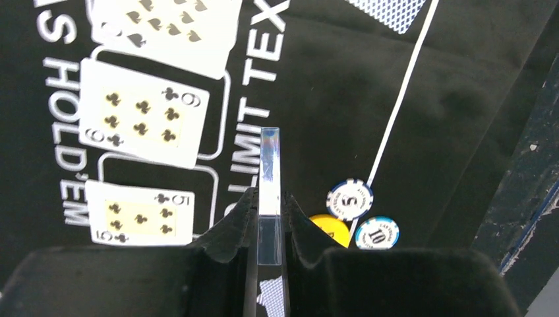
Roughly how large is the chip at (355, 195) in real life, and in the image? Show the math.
Actual size: about 3.9 cm
Edges: (331, 214), (368, 186)
Size in pixels = sqrt((368 - 331)^2 + (214 - 186)^2) = 46 px
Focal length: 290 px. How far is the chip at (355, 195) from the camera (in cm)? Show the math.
Depth = focal length * actual size / size in pixels = 290 * 3.9 / 46 = 24.6 cm
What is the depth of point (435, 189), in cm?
24.4
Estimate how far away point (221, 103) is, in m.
0.21
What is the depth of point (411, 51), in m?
0.20
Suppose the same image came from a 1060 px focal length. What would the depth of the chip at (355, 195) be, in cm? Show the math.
Depth = focal length * actual size / size in pixels = 1060 * 3.9 / 46 = 89.9 cm
